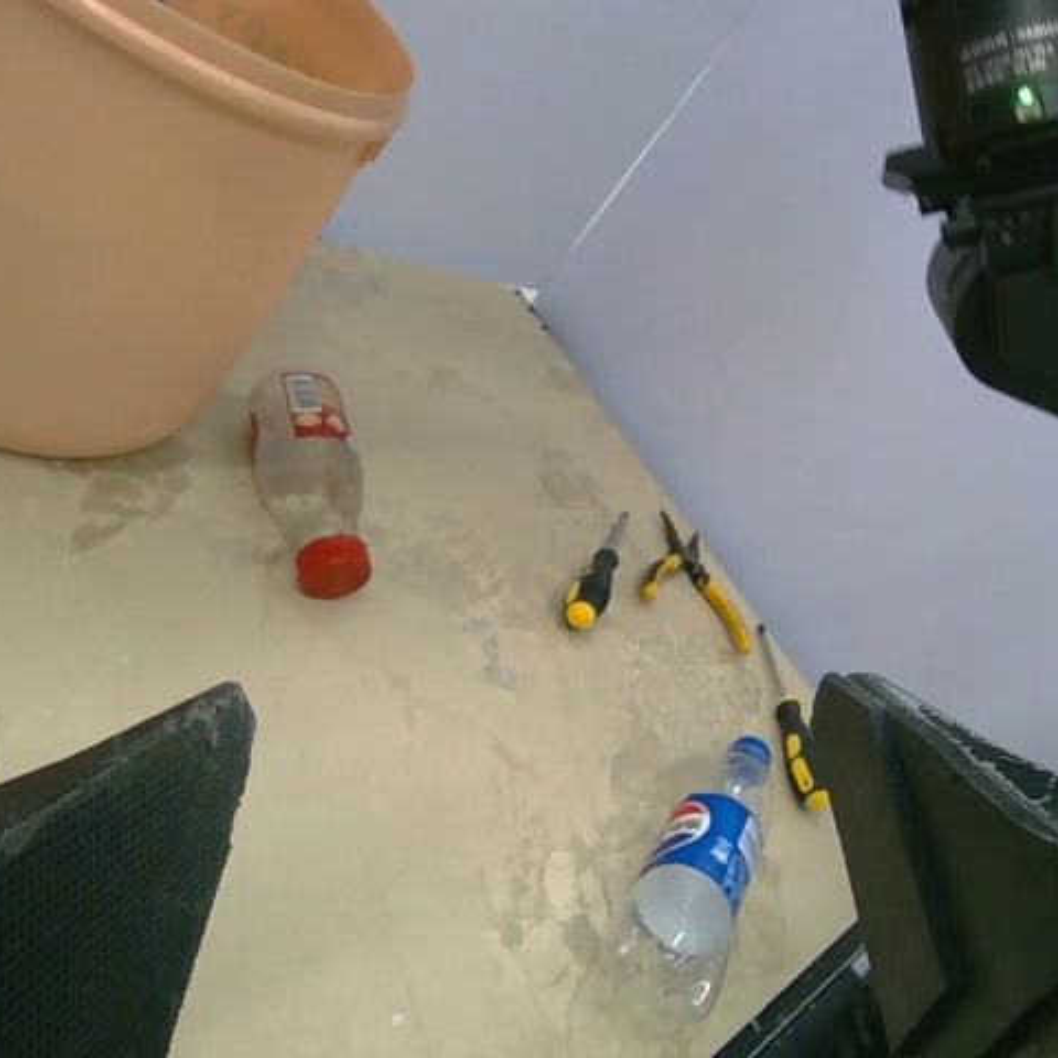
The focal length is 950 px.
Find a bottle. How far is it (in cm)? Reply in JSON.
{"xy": [309, 474], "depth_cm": 55.4}
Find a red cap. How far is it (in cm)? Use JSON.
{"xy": [336, 560], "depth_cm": 52.8}
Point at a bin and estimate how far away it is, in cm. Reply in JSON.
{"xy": [115, 148], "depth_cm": 36.8}
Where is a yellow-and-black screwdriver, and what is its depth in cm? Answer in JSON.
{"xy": [589, 594], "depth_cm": 68.1}
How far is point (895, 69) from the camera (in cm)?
84.8
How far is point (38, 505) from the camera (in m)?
0.466
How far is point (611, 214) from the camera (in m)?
1.051
